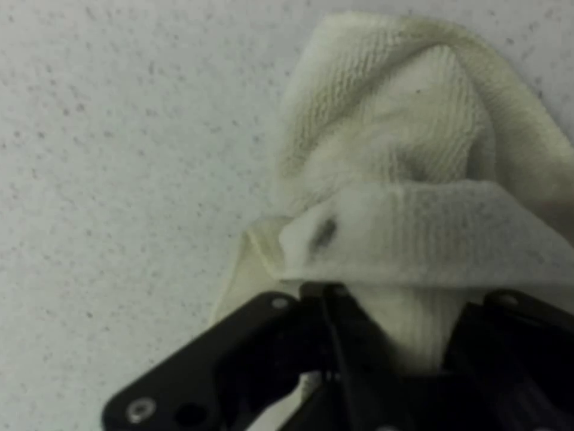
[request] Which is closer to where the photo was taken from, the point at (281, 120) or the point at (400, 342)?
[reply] the point at (400, 342)
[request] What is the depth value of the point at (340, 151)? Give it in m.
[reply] around 0.149 m
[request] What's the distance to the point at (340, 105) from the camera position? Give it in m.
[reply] around 0.149 m
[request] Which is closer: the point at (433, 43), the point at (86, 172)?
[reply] the point at (433, 43)
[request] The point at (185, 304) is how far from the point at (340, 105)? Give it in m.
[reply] around 0.108 m
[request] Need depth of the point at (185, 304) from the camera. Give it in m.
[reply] around 0.192 m
